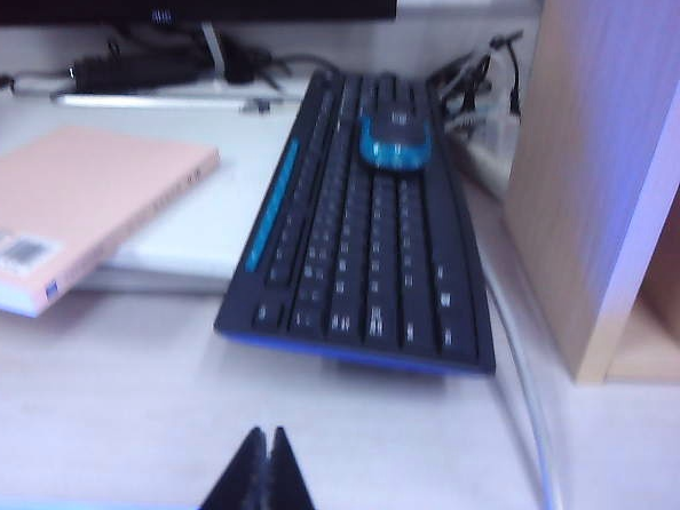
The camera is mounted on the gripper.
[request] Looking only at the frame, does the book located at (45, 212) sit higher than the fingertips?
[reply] Yes
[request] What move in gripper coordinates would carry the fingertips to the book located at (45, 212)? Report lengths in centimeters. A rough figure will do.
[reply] 18 centimeters left, then 9 centimeters down, then 24 centimeters forward
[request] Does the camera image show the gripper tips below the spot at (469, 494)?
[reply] No
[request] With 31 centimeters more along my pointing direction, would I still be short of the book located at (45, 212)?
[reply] No
